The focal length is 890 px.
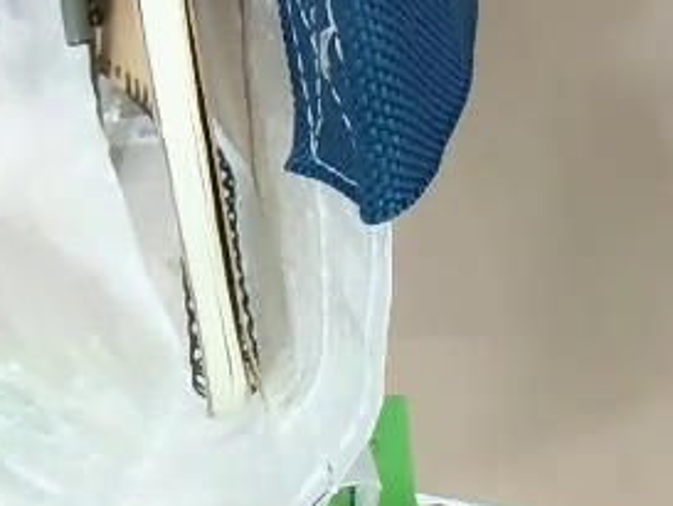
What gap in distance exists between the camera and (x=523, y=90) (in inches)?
12.48

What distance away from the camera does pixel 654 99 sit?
1.015ft

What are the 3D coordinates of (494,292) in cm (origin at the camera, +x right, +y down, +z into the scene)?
(6.3, 1.6, 35.3)

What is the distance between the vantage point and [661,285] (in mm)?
338

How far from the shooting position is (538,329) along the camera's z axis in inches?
14.01

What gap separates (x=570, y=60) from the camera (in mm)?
310

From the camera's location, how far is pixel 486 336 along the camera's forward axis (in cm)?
36.2

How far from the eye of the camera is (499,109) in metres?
0.322

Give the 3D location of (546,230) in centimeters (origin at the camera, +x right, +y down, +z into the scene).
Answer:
(8.1, -0.9, 33.8)

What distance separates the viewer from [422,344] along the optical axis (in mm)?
368

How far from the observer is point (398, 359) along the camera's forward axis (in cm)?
37.3
